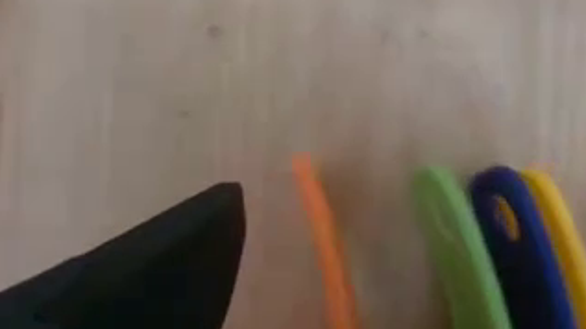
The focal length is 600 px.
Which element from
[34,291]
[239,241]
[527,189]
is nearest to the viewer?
[34,291]

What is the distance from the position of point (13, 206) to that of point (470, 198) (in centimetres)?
10.4

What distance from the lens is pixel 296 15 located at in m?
0.14

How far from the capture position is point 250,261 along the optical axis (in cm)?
14.6

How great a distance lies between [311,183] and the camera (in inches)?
5.60

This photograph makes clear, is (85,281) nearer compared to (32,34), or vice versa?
(85,281)

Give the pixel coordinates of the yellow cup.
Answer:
(575, 285)

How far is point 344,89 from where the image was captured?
13.9 cm

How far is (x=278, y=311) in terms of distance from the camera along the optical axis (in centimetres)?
14.7

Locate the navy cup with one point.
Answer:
(520, 285)

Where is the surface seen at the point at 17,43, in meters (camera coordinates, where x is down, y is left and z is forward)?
(-0.028, 0.061, 0.142)

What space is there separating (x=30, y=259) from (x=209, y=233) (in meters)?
0.07

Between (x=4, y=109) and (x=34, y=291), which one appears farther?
(x=4, y=109)

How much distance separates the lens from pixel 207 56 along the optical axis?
0.460 feet

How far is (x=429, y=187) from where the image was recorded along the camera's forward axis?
0.14 meters

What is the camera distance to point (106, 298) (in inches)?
2.75

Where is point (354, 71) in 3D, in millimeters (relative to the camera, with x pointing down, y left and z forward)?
(-22, -15, 139)

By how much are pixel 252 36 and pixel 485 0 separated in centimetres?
5.6

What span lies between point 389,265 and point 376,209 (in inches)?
0.54
